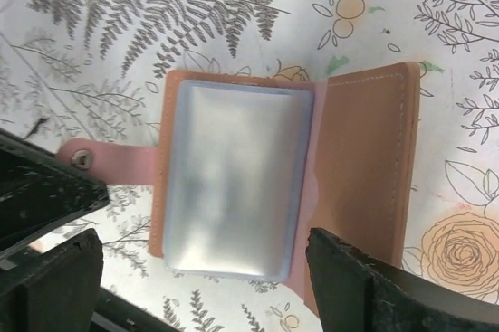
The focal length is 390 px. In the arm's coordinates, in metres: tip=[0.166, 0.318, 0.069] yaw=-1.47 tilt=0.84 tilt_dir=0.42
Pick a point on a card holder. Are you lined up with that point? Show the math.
Card holder: pixel (223, 190)
Spot straight below the gripper: (239, 217)
Error right in the image ≈ -0.008 m
Error up in the image ≈ 0.014 m
Image right, in the arm's axes = (cos(yaw), sin(yaw)) = (cos(-1.47), sin(-1.47)) = (0.101, -0.995)
Image up, in the arm's axes = (-sin(yaw), cos(yaw)) = (0.995, 0.101)
Move = error right × image right + error up × image up = -0.008 × (0.101, -0.995) + 0.014 × (0.995, 0.101) = (0.013, 0.009) m
New position = tip + move = (0.166, 0.318) + (0.013, 0.009) = (0.179, 0.327) m
Distance to move = √(0.013² + 0.009²) = 0.016 m
Lined up (within 0.02 m)? 0.016 < 0.02, so yes
